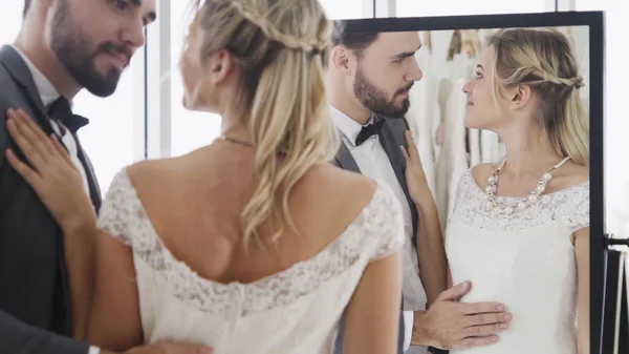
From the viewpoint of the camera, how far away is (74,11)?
6.59 ft

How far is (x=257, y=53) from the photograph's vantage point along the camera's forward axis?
190 cm

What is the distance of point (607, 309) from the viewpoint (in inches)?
75.3

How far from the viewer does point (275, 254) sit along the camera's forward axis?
1892 mm

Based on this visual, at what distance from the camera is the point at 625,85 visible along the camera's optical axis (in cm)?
211

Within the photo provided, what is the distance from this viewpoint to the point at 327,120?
77.2 inches

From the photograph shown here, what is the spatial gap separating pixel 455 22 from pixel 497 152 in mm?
325

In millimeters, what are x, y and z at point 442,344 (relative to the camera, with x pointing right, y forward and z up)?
(310, 2029, -403)

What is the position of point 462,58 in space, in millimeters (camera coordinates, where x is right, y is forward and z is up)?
(352, 1994, 281)

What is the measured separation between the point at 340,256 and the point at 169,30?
690 millimetres

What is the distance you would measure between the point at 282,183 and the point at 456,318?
0.53 meters

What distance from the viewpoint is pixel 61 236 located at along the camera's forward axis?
1.95 m

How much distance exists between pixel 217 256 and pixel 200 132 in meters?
0.30

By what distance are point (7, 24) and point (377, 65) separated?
36.1 inches

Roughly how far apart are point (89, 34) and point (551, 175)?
1.14 meters

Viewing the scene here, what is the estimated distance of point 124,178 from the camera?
6.40 feet

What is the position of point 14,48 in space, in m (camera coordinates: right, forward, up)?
(-0.72, 2.01, 0.31)

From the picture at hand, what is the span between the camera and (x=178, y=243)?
190 centimetres
